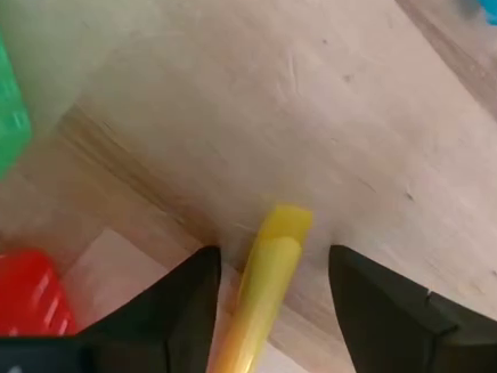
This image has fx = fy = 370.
Measured at the fingertips, my distance to the yellow marker at column 263, row 282 is 0.8 cm.
